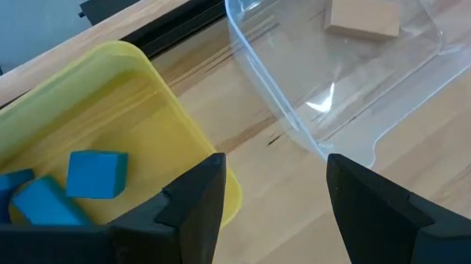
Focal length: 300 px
Along the gripper's pointing direction, how far is the fingertip plane from the tan cube?
approx. 15.9 cm
Measure the sideways offset of the yellow bin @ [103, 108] from the jaws.
left by 12.5 cm
sideways + vertical offset from gripper axis to the tan cube
right by 7.5 cm; up by 4.9 cm
Camera distance of the yellow bin?
approx. 22.6 cm
